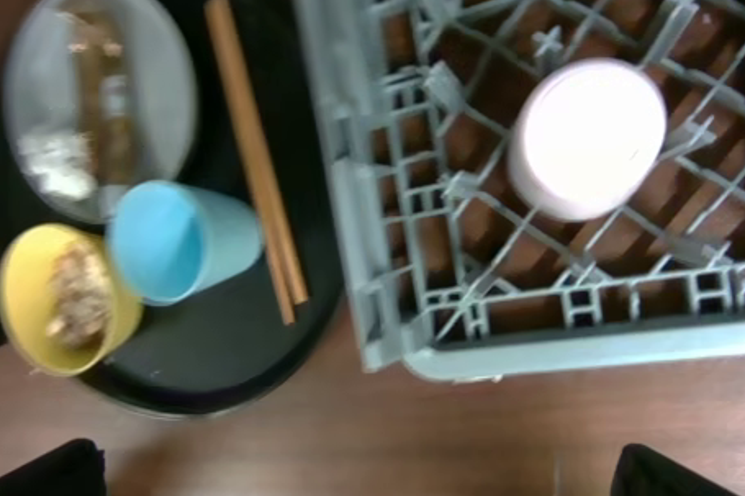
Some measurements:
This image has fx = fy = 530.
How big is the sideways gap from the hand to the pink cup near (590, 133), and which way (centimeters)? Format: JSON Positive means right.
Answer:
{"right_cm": 9.7}
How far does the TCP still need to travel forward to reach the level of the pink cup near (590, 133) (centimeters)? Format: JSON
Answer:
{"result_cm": 15.4}
